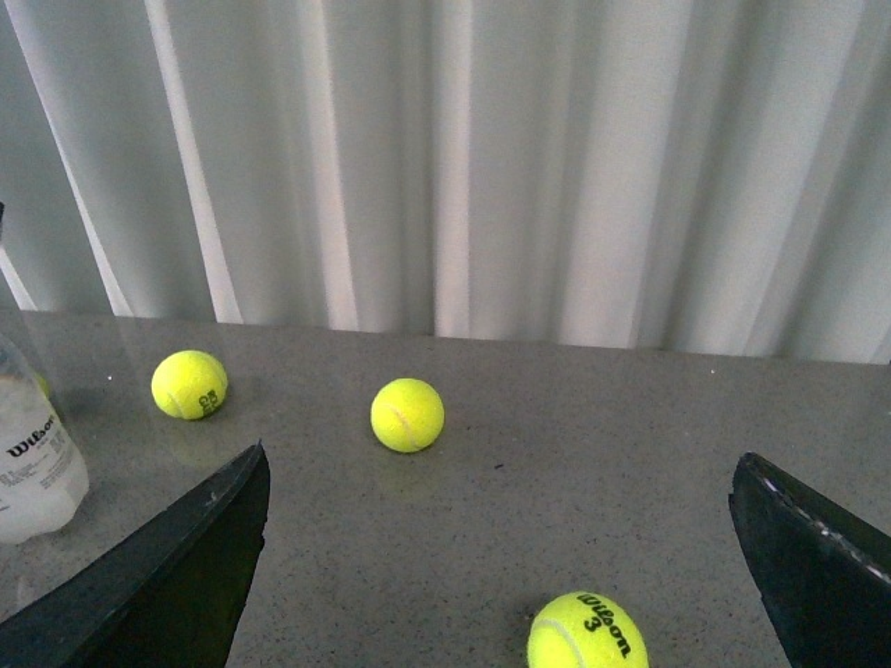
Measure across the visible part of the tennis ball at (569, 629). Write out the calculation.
Real span: about 5.9 cm
Edge pixels: (532, 629), (636, 629)
Span in the image = 636 - 532 = 104 px
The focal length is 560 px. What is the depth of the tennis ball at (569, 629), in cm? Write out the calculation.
Distance from the camera = focal length * real span / span in the image = 560 * 5.9 / 104 = 31.8 cm
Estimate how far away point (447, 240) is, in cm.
65.3
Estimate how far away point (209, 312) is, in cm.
75.5
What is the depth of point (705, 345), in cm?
70.9
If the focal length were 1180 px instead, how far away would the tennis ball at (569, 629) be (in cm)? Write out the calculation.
Distance from the camera = focal length * real span / span in the image = 1180 * 5.9 / 104 = 66.9 cm
